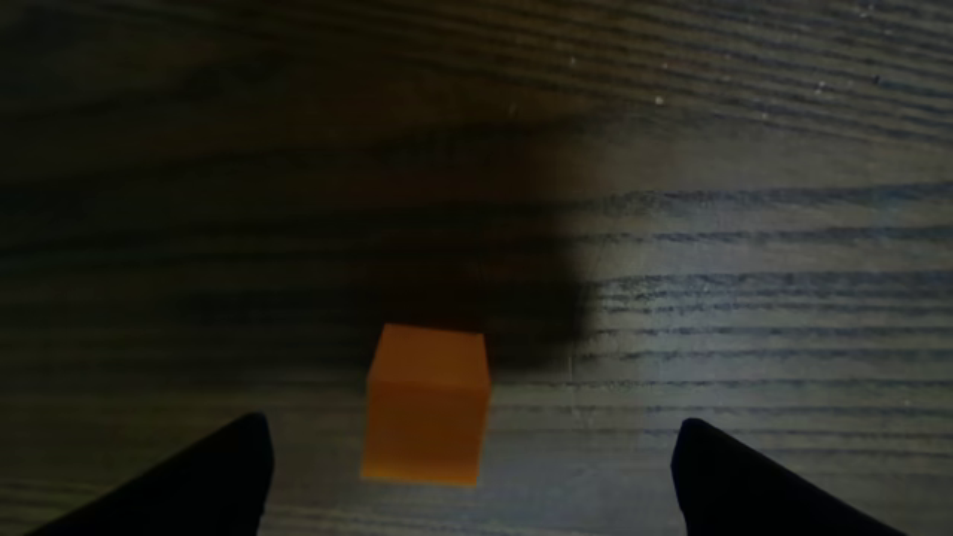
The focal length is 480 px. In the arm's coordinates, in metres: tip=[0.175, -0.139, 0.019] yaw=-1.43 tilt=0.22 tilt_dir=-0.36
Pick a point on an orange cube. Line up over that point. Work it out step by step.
Orange cube: at (428, 405)
Where the gripper would land: (466, 436)
Offset right in the image ≈ -0.007 m
Offset up in the image ≈ 0.007 m
Image right, in the arm's axes = (cos(yaw), sin(yaw)) = (cos(-1.43), sin(-1.43)) = (0.140, -0.990)
Image up, in the arm's axes = (-sin(yaw), cos(yaw)) = (0.990, 0.140)
Move = offset right · image right + offset up · image up = -0.007 · (0.140, -0.990) + 0.007 · (0.990, 0.140) = (0.006, 0.008) m
Target = tip + move = (0.175, -0.139) + (0.006, 0.008) = (0.181, -0.131) m
Distance to move = √(0.006² + 0.008²) = 0.010 m
Lined up to begin with (within 0.02 m)? 0.010 < 0.02, so yes
